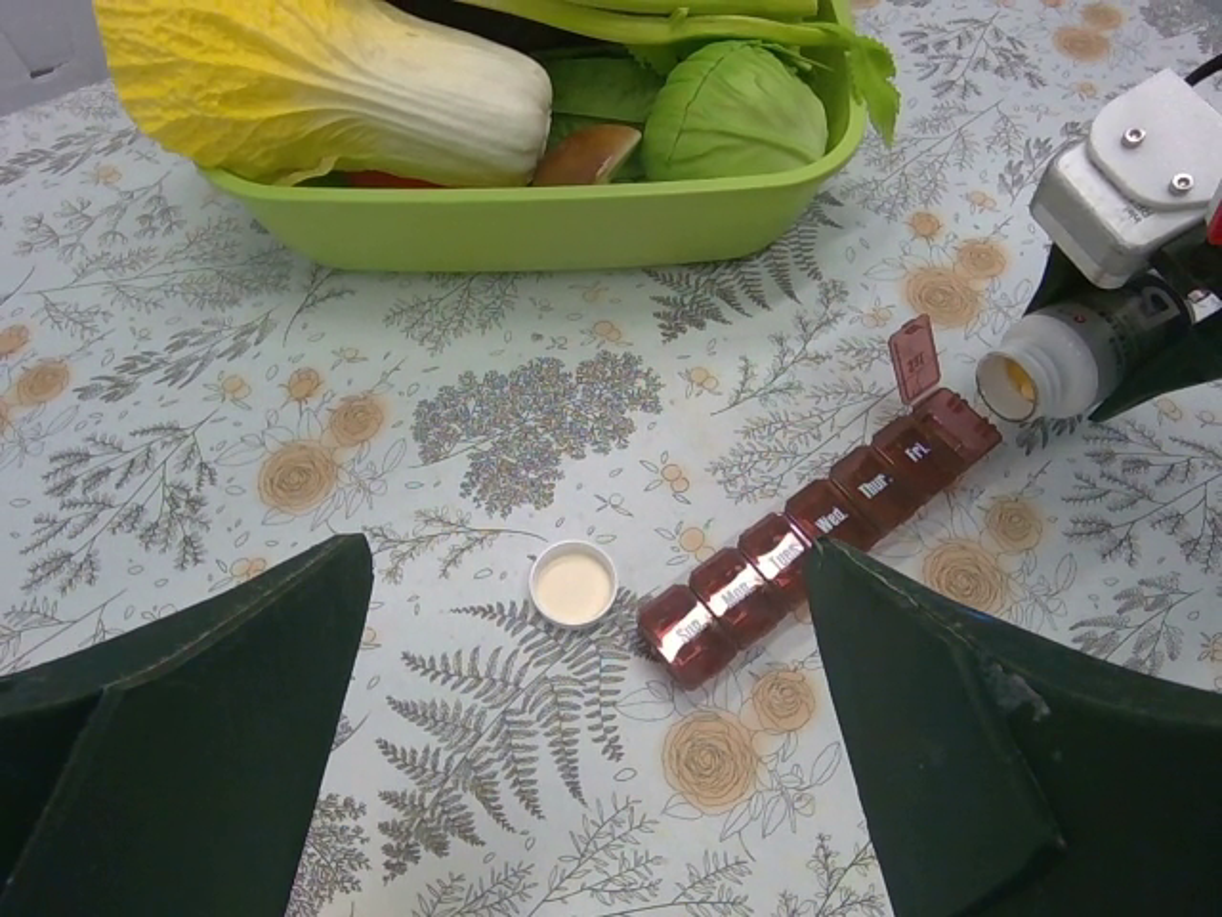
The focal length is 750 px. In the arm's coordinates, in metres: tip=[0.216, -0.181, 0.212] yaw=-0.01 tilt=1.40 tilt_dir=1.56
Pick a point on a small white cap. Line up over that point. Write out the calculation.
Small white cap: at (575, 581)
Spot straight below the gripper: (581, 735)
Offset right in the image ≈ -0.004 m
Offset up in the image ≈ 0.068 m
Image right, in the arm's axes = (cos(yaw), sin(yaw)) = (cos(-0.01), sin(-0.01)) = (1.000, -0.010)
Image up, in the arm's axes = (-sin(yaw), cos(yaw)) = (0.010, 1.000)
Move = offset right × image right + offset up × image up = -0.004 × (1.000, -0.010) + 0.068 × (0.010, 1.000) = (-0.003, 0.068) m
Target = tip + move = (0.216, -0.181) + (-0.003, 0.068) = (0.213, -0.113) m
Distance to move = √((-0.003)² + 0.068²) = 0.068 m
Lined up before the move (within 0.02 m)? 0.068 ≥ 0.02, so no
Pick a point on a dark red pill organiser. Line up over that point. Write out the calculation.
Dark red pill organiser: at (739, 593)
Spot straight below the gripper: (581, 735)
Offset right in the image ≈ 0.066 m
Offset up in the image ≈ 0.054 m
Image right, in the arm's axes = (cos(yaw), sin(yaw)) = (cos(-0.01), sin(-0.01)) = (1.000, -0.010)
Image up, in the arm's axes = (-sin(yaw), cos(yaw)) = (0.010, 1.000)
Move = offset right × image right + offset up × image up = 0.066 × (1.000, -0.010) + 0.054 × (0.010, 1.000) = (0.067, 0.053) m
Target = tip + move = (0.216, -0.181) + (0.067, 0.053) = (0.283, -0.128) m
Distance to move = √(0.067² + 0.053²) = 0.085 m
Lined up before the move (within 0.02 m)? 0.085 ≥ 0.02, so no
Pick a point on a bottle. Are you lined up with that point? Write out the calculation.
Bottle: at (1066, 354)
Spot straight below the gripper: (581, 735)
Offset right in the image ≈ 0.205 m
Offset up in the image ≈ 0.143 m
Image right, in the arm's axes = (cos(yaw), sin(yaw)) = (cos(-0.01), sin(-0.01)) = (1.000, -0.010)
Image up, in the arm's axes = (-sin(yaw), cos(yaw)) = (0.010, 1.000)
Move = offset right × image right + offset up × image up = 0.205 × (1.000, -0.010) + 0.143 × (0.010, 1.000) = (0.206, 0.141) m
Target = tip + move = (0.216, -0.181) + (0.206, 0.141) = (0.422, -0.040) m
Distance to move = √(0.206² + 0.141²) = 0.250 m
Lined up (within 0.02 m)? 0.250 ≥ 0.02, so no
